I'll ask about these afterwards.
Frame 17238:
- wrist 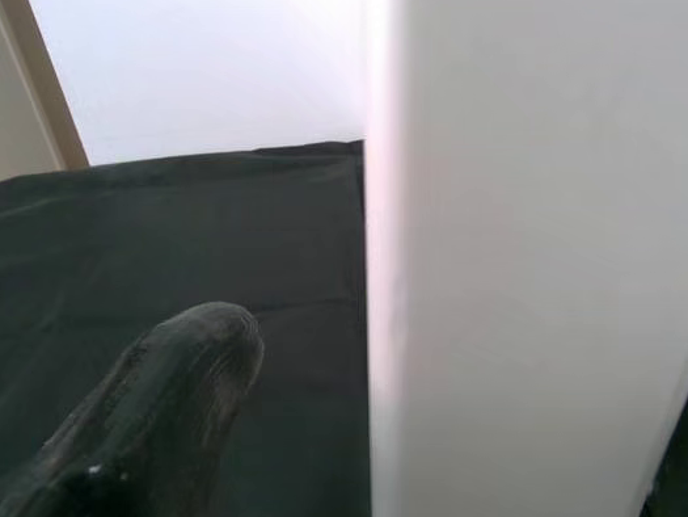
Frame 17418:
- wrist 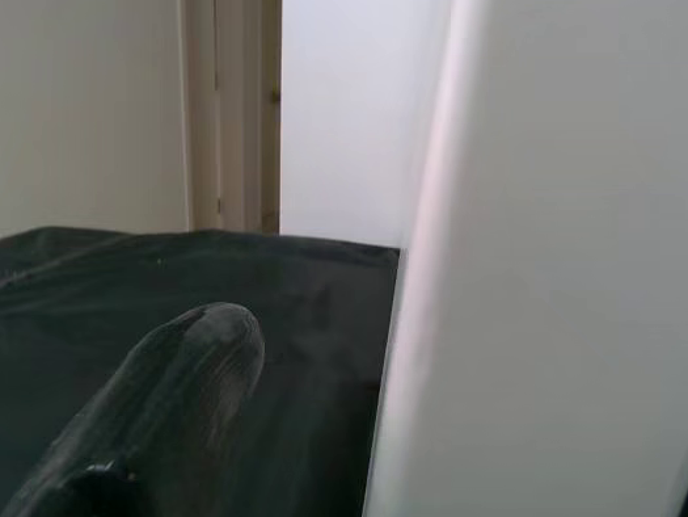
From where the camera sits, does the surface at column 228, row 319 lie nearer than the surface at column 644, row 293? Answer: No
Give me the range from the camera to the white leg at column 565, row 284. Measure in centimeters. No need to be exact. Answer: ~6 cm
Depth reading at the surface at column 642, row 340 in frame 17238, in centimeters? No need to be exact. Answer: ~6 cm
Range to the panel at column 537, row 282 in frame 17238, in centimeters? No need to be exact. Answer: ~6 cm
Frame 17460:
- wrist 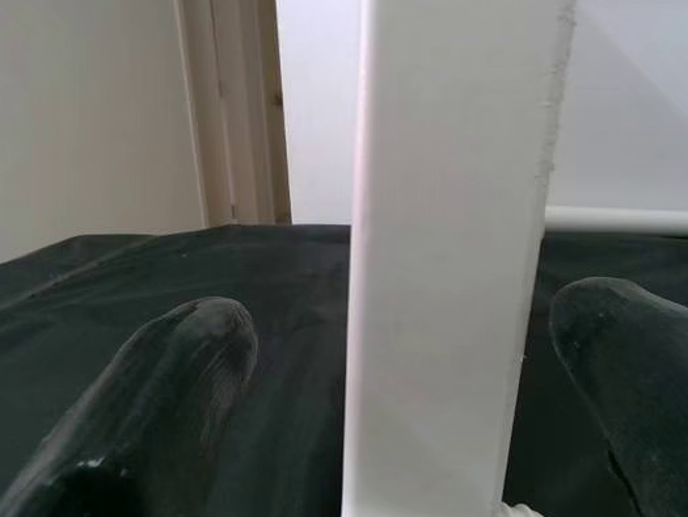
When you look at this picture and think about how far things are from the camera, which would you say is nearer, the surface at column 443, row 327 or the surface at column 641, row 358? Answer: The surface at column 641, row 358
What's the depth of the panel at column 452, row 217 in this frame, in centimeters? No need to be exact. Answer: ~9 cm
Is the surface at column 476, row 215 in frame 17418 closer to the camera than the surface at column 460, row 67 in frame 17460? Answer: Yes
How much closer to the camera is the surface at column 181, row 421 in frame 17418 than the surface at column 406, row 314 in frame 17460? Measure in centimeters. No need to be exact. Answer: 3 cm
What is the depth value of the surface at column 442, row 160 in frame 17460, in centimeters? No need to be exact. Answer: ~9 cm
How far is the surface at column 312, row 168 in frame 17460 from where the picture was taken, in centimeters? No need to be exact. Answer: ~68 cm
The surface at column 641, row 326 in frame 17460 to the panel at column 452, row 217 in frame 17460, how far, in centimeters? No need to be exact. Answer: ~3 cm
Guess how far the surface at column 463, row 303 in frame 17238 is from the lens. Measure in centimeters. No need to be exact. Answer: ~6 cm
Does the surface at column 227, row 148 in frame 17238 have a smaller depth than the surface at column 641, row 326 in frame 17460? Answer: No
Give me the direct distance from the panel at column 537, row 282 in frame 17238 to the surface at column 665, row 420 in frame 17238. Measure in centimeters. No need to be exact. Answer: ~3 cm
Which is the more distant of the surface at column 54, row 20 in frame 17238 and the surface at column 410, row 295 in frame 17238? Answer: The surface at column 54, row 20 in frame 17238
